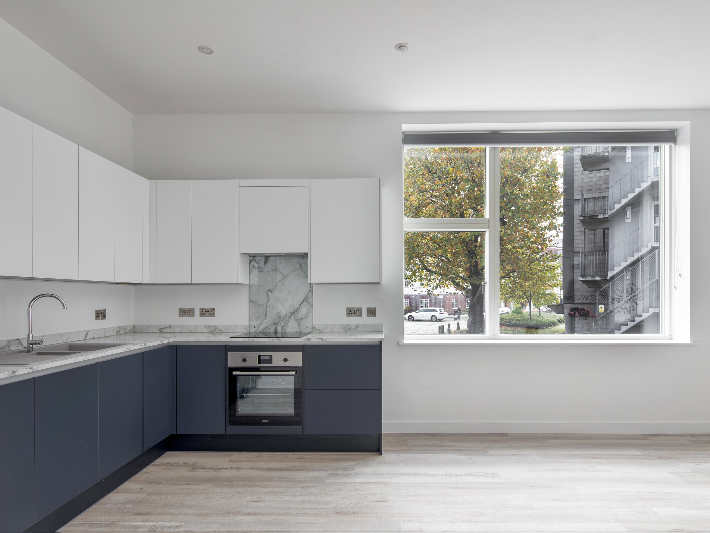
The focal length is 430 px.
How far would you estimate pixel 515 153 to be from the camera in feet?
12.7

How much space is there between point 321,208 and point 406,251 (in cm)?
91

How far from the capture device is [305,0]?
2.21 m

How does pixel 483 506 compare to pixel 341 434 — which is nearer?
pixel 483 506

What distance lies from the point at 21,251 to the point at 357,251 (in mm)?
2092

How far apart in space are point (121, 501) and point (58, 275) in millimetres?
1311

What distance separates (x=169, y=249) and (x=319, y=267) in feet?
3.88

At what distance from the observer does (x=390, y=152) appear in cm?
370

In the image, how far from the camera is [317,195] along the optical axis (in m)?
3.40

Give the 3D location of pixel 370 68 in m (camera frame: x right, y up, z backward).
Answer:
(0.11, 1.33, -2.93)

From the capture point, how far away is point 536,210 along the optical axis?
12.8 feet

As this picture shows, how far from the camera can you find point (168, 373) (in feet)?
10.2

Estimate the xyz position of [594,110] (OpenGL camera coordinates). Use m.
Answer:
(2.01, 1.30, -3.63)

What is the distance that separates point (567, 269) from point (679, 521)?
2087 millimetres

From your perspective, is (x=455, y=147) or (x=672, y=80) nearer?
(x=672, y=80)

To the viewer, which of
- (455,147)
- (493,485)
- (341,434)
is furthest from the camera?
(455,147)

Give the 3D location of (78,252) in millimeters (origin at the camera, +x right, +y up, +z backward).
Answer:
(-1628, 81, -2549)

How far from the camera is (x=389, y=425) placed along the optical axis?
362 centimetres

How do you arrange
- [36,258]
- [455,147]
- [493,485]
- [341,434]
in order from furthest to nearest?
[455,147]
[341,434]
[493,485]
[36,258]

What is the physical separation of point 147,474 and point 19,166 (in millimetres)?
1980

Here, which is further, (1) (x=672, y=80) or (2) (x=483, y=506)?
(1) (x=672, y=80)

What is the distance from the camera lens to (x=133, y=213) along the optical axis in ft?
10.4

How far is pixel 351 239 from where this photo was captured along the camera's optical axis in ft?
11.1
